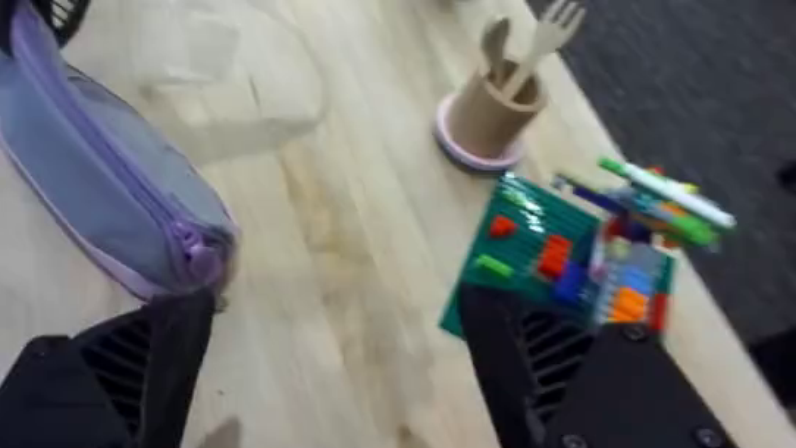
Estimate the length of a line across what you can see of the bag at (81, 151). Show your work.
Actual size ≈ 8.5 cm
Endpoints: (30, 186), (138, 113)
Size in pixels = √((138 - 30)² + (186 - 113)²) = 130 px
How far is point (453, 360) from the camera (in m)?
0.368
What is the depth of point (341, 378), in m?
0.348
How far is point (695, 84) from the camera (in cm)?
189.6
